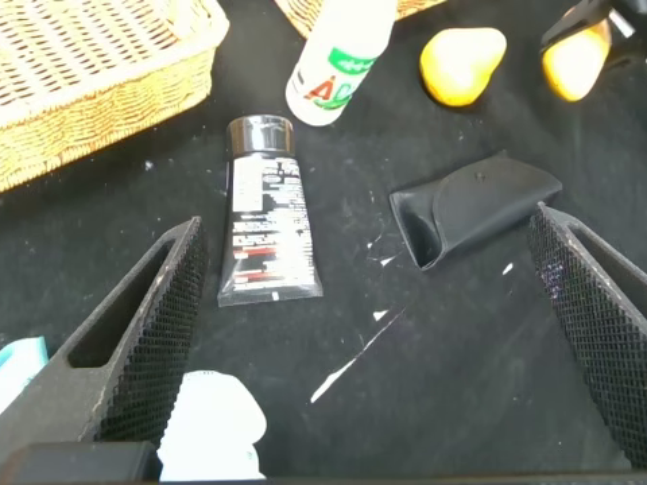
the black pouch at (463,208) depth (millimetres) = 373
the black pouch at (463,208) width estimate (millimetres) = 64
